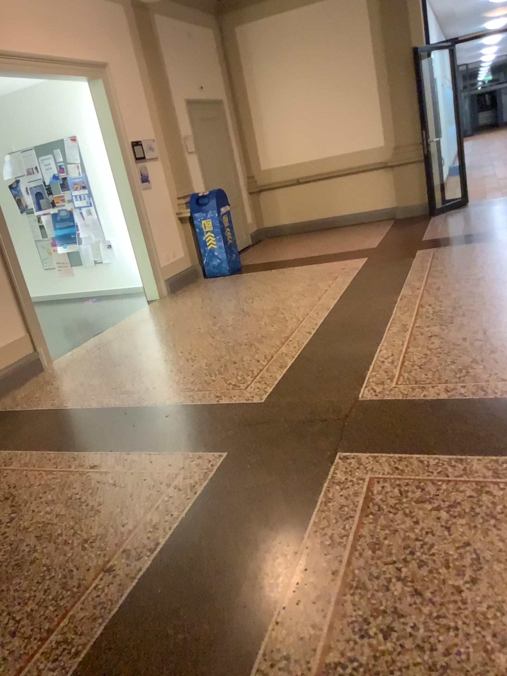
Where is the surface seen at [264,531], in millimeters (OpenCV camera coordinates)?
(46, 776, 2170)

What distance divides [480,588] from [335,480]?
30.0 inches

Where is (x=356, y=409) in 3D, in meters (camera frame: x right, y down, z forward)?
(0.55, 0.42, 2.96)

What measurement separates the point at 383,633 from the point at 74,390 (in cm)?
308

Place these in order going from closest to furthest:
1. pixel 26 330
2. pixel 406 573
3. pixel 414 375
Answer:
1. pixel 406 573
2. pixel 414 375
3. pixel 26 330

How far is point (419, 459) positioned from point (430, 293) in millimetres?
2505

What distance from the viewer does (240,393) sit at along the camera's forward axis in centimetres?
350

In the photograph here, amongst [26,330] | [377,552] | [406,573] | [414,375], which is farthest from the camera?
[26,330]

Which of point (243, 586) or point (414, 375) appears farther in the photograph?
point (414, 375)

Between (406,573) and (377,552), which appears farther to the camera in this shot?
(377,552)

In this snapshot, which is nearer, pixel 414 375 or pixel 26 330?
pixel 414 375

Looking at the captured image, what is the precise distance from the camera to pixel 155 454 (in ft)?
9.77

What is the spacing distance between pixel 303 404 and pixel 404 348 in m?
0.87

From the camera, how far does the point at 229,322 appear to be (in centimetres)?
496

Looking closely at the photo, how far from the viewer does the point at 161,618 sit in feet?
6.08

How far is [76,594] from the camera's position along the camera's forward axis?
2059 mm

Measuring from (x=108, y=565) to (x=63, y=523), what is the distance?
1.47 feet

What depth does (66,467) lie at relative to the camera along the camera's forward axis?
119 inches

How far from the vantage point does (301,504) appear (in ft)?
7.50

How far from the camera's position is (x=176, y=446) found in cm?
302

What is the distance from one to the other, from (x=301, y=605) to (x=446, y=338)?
90.9 inches

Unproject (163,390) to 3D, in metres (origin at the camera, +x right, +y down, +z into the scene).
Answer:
(-0.60, 0.41, 3.82)

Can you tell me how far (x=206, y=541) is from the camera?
2.19 metres
